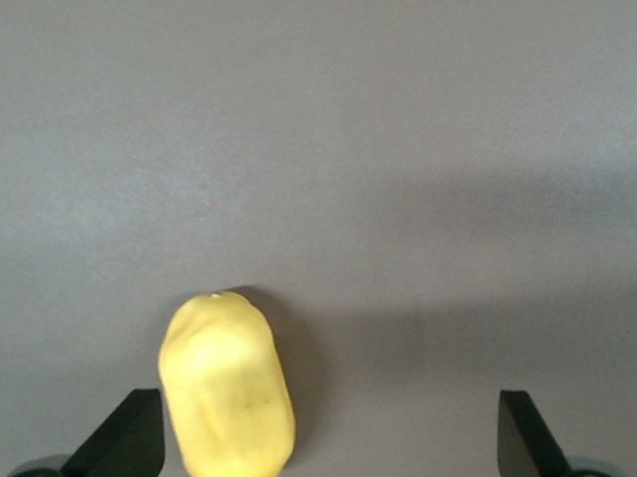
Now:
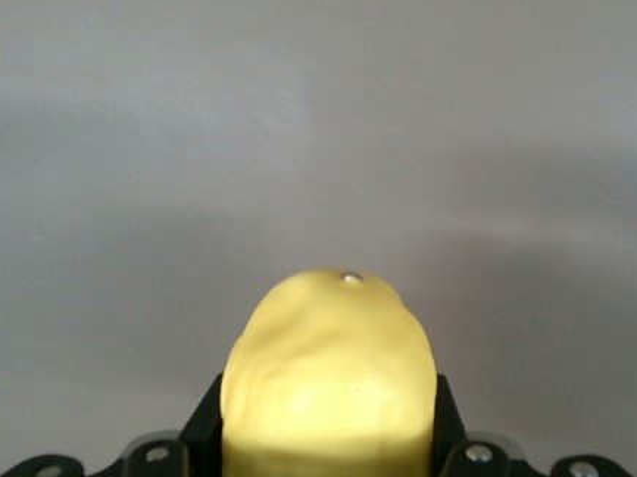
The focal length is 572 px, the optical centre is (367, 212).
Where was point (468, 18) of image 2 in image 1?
[469, 6]
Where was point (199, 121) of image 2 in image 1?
[228, 146]
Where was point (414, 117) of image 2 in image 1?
[437, 104]
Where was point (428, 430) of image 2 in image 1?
moved
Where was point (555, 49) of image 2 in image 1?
[552, 21]
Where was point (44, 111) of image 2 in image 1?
[64, 164]
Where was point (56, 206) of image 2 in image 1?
[90, 260]
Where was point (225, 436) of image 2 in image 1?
moved
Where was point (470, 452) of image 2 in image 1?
on the gripper
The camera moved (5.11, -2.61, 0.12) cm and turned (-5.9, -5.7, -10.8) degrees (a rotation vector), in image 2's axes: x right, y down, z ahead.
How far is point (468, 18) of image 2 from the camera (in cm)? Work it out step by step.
Same point in image 1: (469, 6)
Lens distortion: small
Without the rotation = (469, 6) rotated by (5.9, 5.7, 10.8) degrees = (580, -39)
Disparity in x = 580 − 468 = 112 px
Pixels from centre = 580 − 367 = 213 px
Depth = (focal length × move right − pixels from centre × move ahead) ÷ disparity = (572 × 5.11 − 213 × 0.12) ÷ 112 = (2922.92 − 25.56) ÷ 112 = 2897.36 ÷ 112 = 25.9 cm
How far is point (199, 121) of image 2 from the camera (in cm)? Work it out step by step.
Same point in image 1: (228, 146)
Lens distortion: small
Without the rotation = (228, 146) rotated by (5.9, 5.7, 10.8) degrees = (305, 68)
Disparity in x = 305 − 199 = 106 px
Pixels from centre = 305 − 367 = -62 px
Depth = (focal length × move right − pixels from centre × move ahead) ÷ disparity = (572 × 5.11 − (-62) × 0.12) ÷ 106 = (2922.92 − (-7.44)) ÷ 106 = 2930.36 ÷ 106 = 27.6 cm
